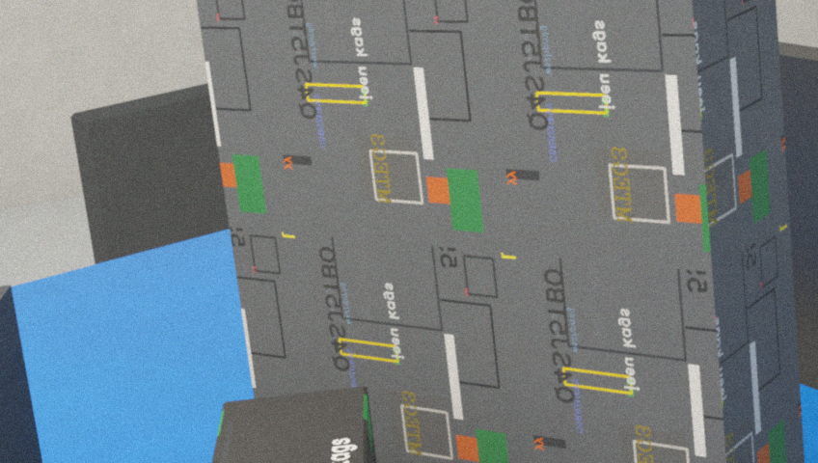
Along the viewing direction, how far away is the spot at pixel x=38, y=113? I need it in inches.
approximately 159.1 in
Quick check: how far is the spot at pixel x=539, y=355 from the spot at pixel x=697, y=262? I need it in inches.
approximately 2.8 in
How far is it from the spot at pixel x=38, y=113 over to the spot at pixel x=232, y=286? I need it in inches.
approximately 117.4 in
the depth at the spot at pixel x=539, y=355? I need it in inches.
approximately 24.8 in
Estimate how far the spot at pixel x=32, y=206 lies from the spot at pixel x=40, y=31 in the physical scene. I need it in inches.
approximately 14.4 in
Which is farther out, the spot at pixel x=32, y=206 or the spot at pixel x=232, y=286?
the spot at pixel x=32, y=206
Out of the spot at pixel x=426, y=239 and the spot at pixel x=40, y=31, which one is the farther away?
the spot at pixel x=40, y=31
is the spot at pixel x=697, y=262 closer than 40 in to the camera
yes
